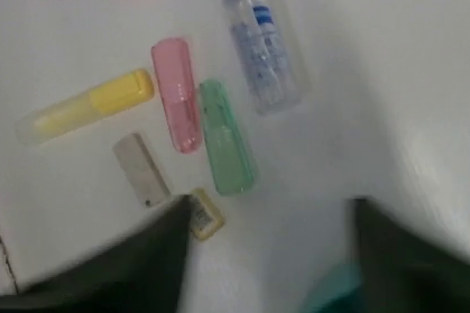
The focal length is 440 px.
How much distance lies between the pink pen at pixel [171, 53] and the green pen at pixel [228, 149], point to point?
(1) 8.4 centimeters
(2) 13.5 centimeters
1
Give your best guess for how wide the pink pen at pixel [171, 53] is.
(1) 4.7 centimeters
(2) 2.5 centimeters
2
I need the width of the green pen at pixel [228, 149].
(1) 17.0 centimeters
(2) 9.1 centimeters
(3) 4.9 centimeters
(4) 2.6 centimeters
4
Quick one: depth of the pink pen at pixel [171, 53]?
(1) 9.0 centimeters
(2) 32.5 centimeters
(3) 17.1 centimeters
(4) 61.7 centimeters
2
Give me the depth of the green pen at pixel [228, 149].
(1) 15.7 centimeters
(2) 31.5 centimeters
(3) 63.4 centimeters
2
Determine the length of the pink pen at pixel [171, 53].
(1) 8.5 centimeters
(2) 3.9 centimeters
1
